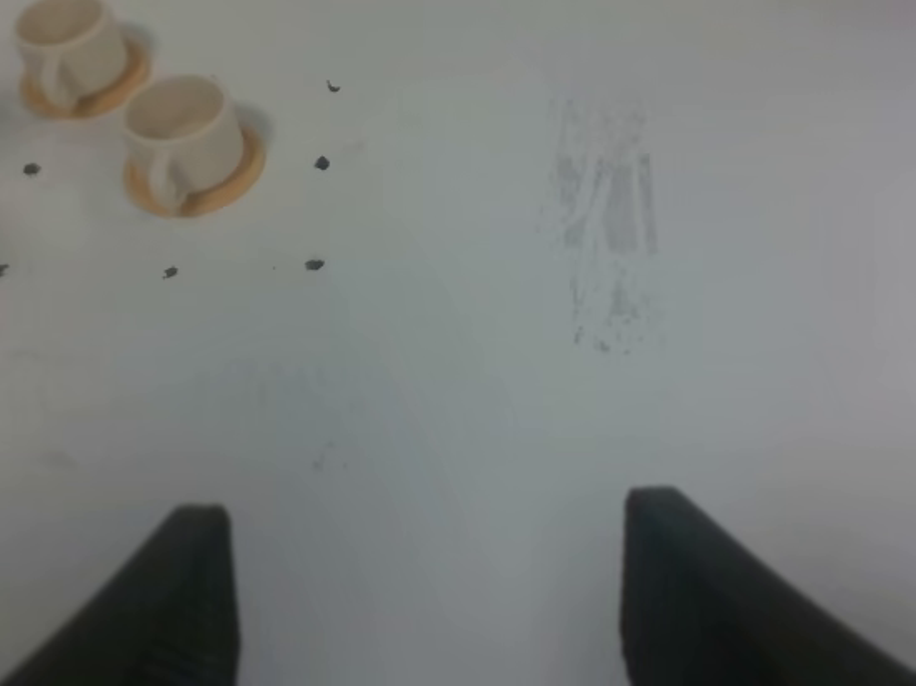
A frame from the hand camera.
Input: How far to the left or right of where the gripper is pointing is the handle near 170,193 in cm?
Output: left by 10.8
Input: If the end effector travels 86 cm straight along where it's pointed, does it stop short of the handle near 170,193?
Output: No
